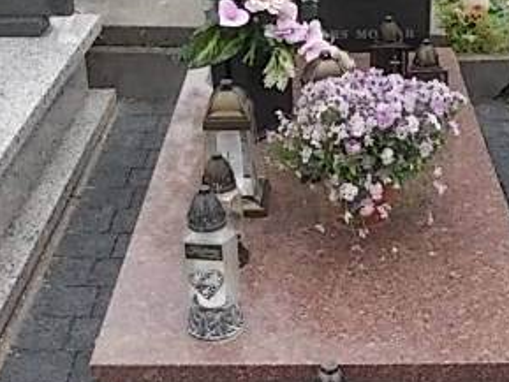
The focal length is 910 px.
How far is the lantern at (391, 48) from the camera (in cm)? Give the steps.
Edges: (389, 15), (389, 73)
Actual size: about 16.8 cm
Size in the image = 73 - 15 = 58 px
Distance from the camera = focal length * actual size / size in the image = 910 * 16.8 / 58 = 263.6 cm
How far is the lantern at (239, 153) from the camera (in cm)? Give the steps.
Edges: (221, 79), (249, 216)
Actual size: about 33.8 cm
Size in the image = sqrt((249 - 221)^2 + (216 - 79)^2) = 140 px
Distance from the camera = focal length * actual size / size in the image = 910 * 33.8 / 140 = 219.7 cm
